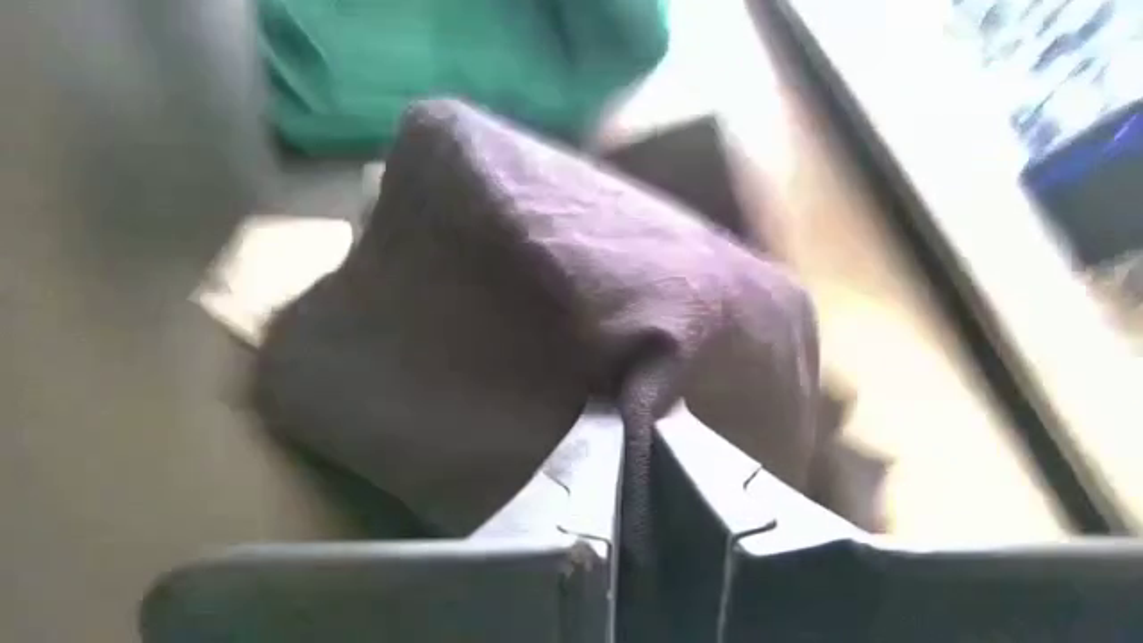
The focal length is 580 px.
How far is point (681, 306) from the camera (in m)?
0.119
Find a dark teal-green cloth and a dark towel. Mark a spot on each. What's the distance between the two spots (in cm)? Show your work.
Dark teal-green cloth: pixel (538, 56), depth ≈ 26.4 cm
Dark towel: pixel (533, 292), depth ≈ 12.2 cm
Difference in the image plane ≈ 11.6 cm
Depth difference = 26.4 − 12.2 = 14.2 cm
Distance = √(difference in the image plane² + depth difference²) = √(11.6² + 14.2²) = 18.3 cm
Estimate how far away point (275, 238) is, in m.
0.198
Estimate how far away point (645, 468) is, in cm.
9.2
